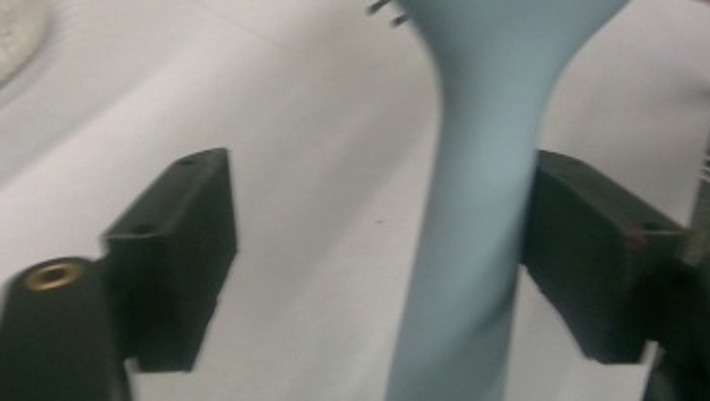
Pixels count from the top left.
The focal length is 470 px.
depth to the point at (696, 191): 225mm
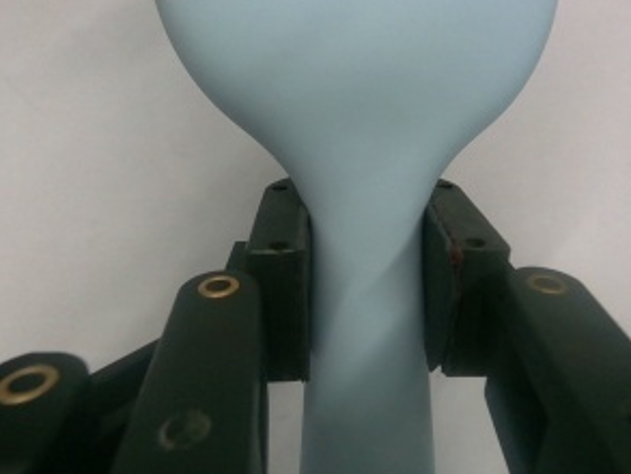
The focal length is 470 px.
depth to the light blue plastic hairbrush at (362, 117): 83mm
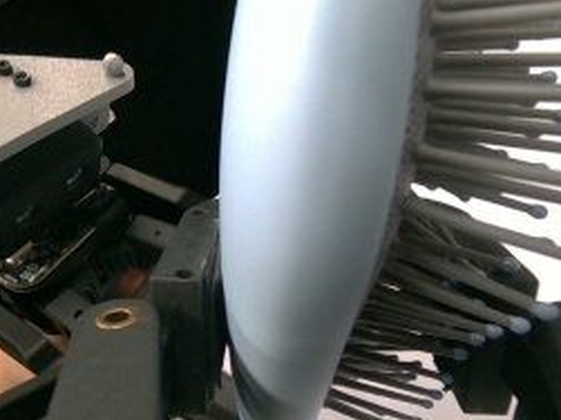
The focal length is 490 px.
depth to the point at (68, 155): 138mm
